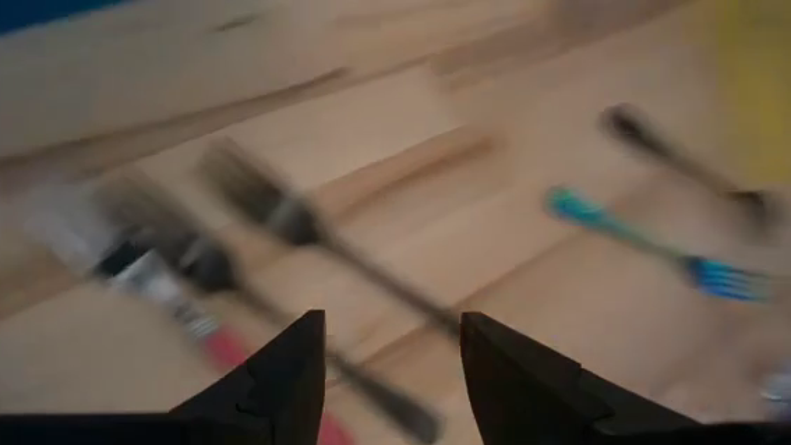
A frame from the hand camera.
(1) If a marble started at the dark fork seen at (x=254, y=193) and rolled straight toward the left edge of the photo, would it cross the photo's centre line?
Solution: No.
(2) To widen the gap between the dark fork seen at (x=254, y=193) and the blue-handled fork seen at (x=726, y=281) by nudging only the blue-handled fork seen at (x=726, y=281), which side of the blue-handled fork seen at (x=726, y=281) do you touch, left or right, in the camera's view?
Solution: Left.
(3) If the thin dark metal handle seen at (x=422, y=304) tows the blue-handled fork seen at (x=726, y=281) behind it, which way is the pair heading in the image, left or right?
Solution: Left.
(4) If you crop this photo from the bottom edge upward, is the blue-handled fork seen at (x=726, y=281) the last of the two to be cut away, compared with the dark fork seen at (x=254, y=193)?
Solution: No.
